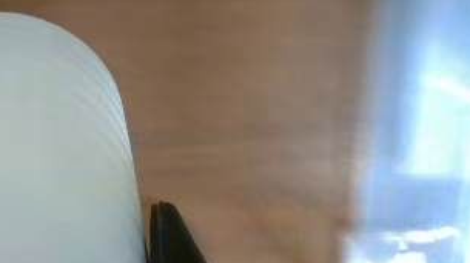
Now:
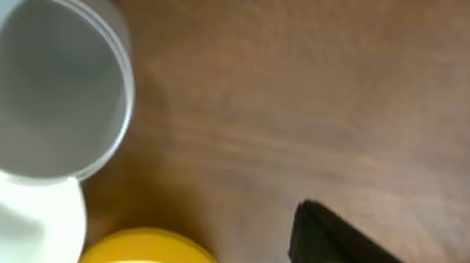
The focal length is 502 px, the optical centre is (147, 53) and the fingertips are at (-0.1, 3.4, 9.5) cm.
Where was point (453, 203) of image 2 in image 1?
[299, 163]
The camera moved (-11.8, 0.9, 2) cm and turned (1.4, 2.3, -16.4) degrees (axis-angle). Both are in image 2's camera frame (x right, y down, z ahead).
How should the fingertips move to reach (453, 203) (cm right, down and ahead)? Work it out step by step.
In image 1: (299, 163)
Lens distortion: small
With the camera's turn undone = (299, 163) rotated by (-1.4, -2.3, 16.4) degrees = (240, 210)
Parallax in x = 240 − 453 = -213 px
Pixels from centre = 240 − 147 = 93 px
Depth = (focal length × move right − pixels from centre × move ahead) / parallax = (502 × (-11.8) − 93 × 2) / (-213) = (-5923.6 − 186) / (-213) = -6109.6 / (-213) = 28.7 cm
Right of the camera ≈ 17.7 cm
Down from the camera ≈ 8.7 cm
From the fingertips = (right, down, depth) − fingertips = (17.7, 8.7, 28.7) − (-0.1, 3.4, 9.5) = (17.8, 5.3, 19.2) cm
Between the fingers? no
